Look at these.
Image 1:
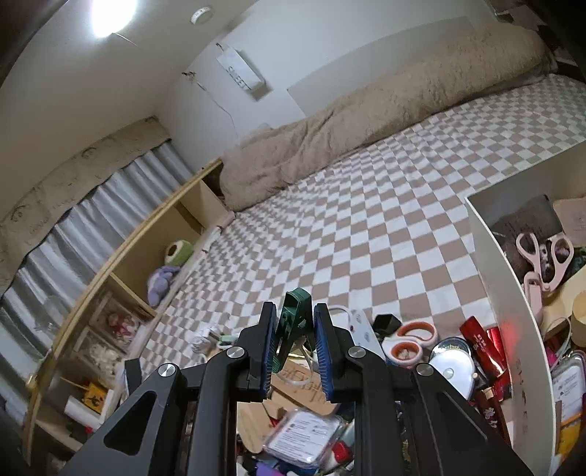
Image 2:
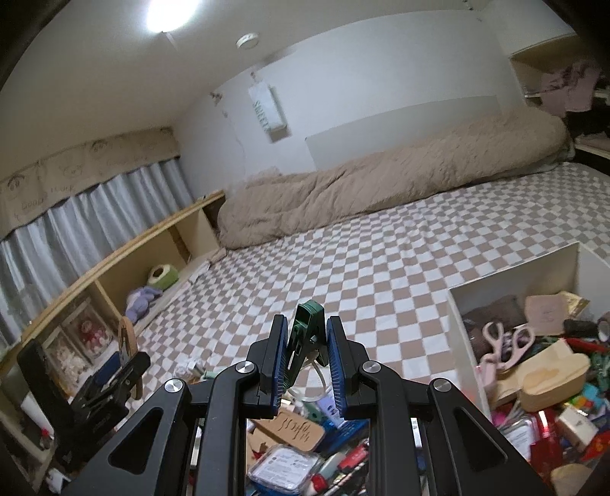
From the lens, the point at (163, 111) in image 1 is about 113.9 centimeters away.
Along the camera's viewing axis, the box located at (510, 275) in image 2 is 22.3 centimeters out.
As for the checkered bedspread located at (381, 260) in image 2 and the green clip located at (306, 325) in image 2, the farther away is the checkered bedspread.
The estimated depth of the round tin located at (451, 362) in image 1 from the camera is 15.1 centimeters.
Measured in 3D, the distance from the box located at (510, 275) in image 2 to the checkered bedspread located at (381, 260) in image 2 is 38.1 centimeters.
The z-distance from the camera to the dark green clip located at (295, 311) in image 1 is 10.3 centimeters.
